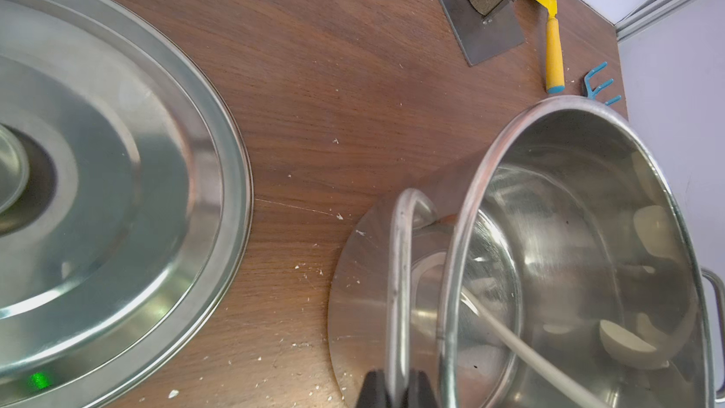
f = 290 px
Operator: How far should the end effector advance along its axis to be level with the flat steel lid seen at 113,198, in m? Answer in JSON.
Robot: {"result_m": 0.107}
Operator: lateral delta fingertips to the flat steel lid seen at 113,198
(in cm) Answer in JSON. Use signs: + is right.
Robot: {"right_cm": -18.2}
